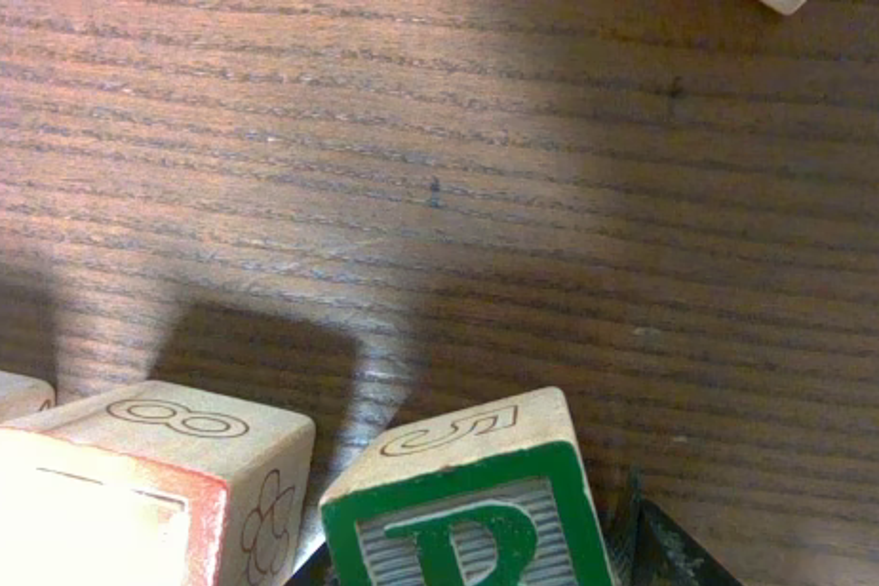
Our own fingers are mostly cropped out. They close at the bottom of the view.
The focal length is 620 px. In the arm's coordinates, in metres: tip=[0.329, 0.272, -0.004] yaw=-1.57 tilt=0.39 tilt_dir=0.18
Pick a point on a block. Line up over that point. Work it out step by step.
Block: pixel (461, 524)
Going straight down, the gripper lands at: (485, 566)
Error right in the picture ≈ 0.000 m
Error up in the picture ≈ 0.016 m
Picture right, in the arm's axes = (cos(yaw), sin(yaw)) = (cos(-1.57), sin(-1.57)) = (0.001, -1.000)
Picture up, in the arm's axes = (-sin(yaw), cos(yaw)) = (1.000, 0.001)
Move = error right × picture right + error up × picture up = 0.000 × (0.001, -1.000) + 0.016 × (1.000, 0.001) = (0.016, 0.000) m
Goal = tip + move = (0.329, 0.272) + (0.016, 0.000) = (0.345, 0.272) m
Length of the move = √(0.016² + 0.000²) = 0.016 m
Lined up already (within 0.02 m)? 0.016 < 0.02, so yes
